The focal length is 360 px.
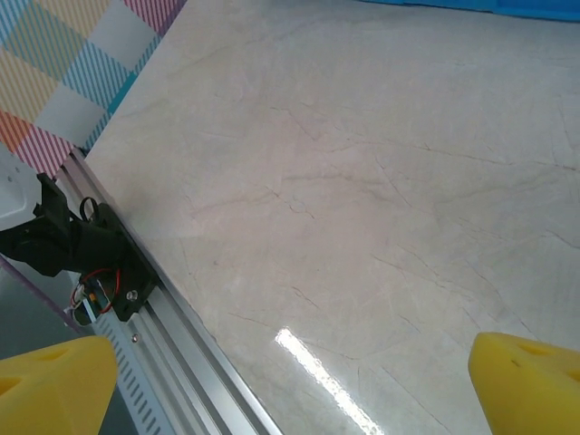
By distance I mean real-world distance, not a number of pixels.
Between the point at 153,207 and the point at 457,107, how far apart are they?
0.372 meters

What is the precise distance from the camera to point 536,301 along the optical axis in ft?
0.725

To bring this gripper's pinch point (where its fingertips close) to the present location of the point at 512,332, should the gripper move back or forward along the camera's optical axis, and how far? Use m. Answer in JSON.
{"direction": "forward", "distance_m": 0.130}

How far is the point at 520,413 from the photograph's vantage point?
0.075 metres

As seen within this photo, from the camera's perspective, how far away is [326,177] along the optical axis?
337 mm

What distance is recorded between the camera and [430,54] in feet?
1.041

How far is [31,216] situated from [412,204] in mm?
356

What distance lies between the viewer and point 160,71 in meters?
0.581

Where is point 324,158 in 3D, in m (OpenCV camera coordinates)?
(0.038, -0.059, 0.345)

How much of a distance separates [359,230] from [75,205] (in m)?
0.507

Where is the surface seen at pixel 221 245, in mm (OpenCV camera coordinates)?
(-69, 28, 383)

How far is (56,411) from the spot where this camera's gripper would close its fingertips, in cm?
5.3

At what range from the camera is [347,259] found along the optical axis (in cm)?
29.9

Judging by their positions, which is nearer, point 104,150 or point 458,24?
point 458,24

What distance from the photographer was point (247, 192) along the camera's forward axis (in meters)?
0.386

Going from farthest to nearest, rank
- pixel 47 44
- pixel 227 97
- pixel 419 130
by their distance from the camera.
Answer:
1. pixel 47 44
2. pixel 227 97
3. pixel 419 130

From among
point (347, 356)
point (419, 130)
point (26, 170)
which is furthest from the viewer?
point (26, 170)

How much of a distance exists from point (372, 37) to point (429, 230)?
21.5cm

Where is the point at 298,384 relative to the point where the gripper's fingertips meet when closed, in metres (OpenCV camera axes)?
(0.009, 0.099, 0.195)

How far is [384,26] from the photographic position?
1.169 feet

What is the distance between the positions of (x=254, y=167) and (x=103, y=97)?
0.441 metres

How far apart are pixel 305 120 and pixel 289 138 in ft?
0.081

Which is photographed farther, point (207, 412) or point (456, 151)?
point (207, 412)

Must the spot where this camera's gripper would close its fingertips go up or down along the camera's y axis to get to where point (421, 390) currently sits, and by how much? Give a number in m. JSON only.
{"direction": "down", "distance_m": 0.081}

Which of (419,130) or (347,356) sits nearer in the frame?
(347,356)

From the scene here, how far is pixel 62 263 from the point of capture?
397mm

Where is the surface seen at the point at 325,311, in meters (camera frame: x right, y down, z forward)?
(0.033, 0.077, 0.295)
